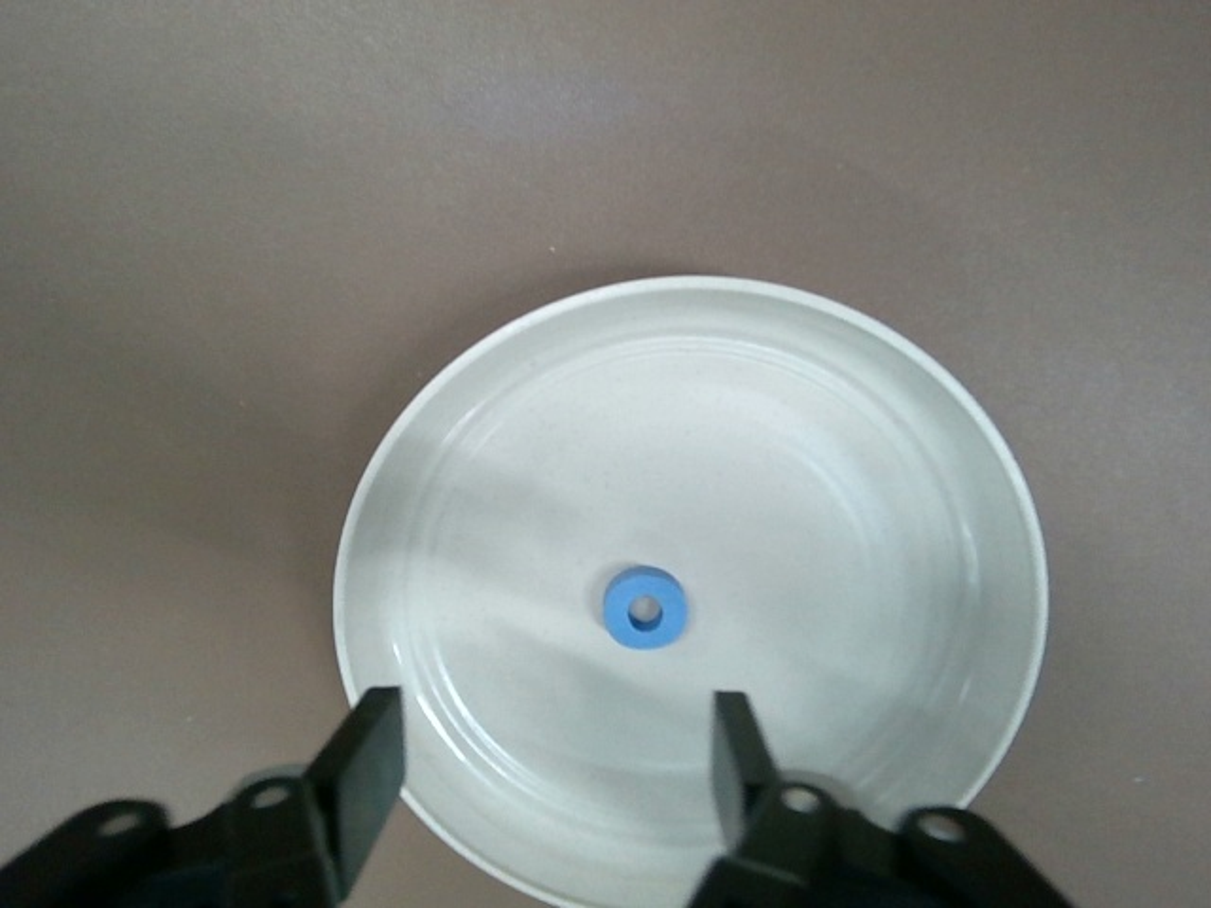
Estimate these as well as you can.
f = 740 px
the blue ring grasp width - 0.025 meters
